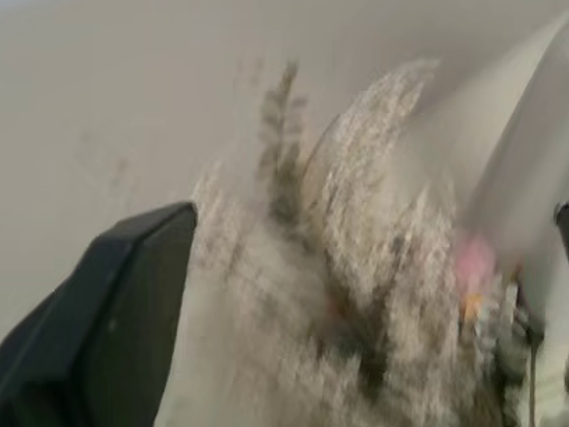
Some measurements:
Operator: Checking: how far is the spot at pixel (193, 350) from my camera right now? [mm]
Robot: 267 mm
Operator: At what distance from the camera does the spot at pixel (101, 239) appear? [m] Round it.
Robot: 0.08 m
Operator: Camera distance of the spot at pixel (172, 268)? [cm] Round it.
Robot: 9 cm
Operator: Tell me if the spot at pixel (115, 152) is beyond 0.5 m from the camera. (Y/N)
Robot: N
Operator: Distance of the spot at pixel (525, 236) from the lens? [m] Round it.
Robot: 0.20 m
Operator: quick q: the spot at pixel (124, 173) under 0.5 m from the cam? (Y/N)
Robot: Y
